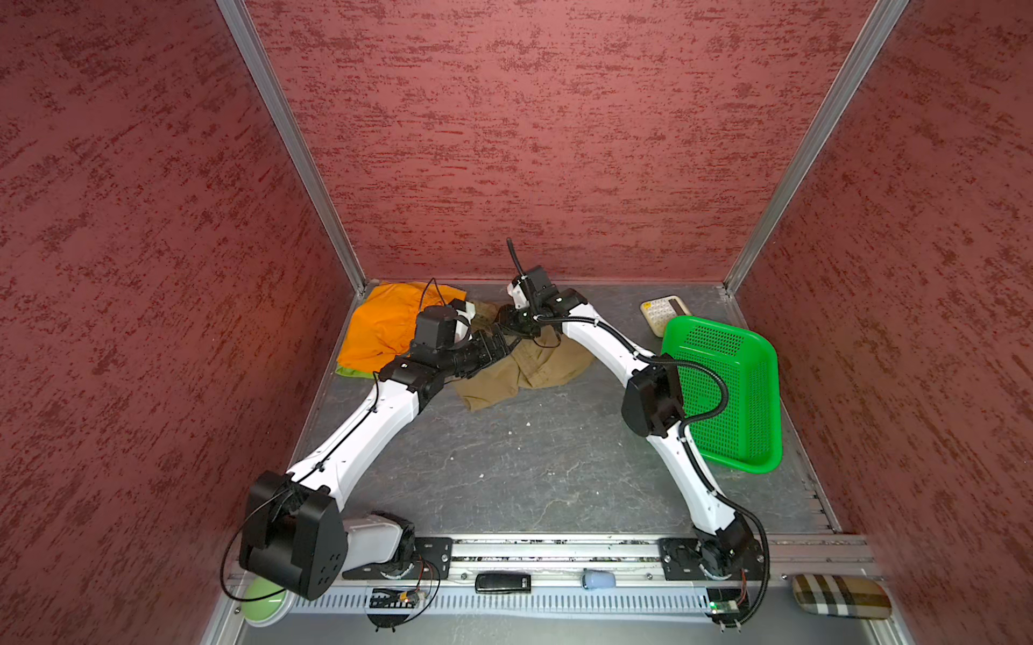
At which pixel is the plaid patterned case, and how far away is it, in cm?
(844, 595), 68.6 cm
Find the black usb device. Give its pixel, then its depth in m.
(486, 581), 0.692 m
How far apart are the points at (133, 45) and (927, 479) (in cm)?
140.9
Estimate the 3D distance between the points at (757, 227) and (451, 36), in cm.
91.9
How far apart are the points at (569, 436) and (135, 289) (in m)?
0.818
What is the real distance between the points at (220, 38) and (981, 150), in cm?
129.1
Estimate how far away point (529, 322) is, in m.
0.864
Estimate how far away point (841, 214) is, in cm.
85.9
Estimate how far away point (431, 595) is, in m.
0.696
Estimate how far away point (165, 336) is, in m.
0.601
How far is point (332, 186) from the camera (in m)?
1.031
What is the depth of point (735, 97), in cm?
85.8
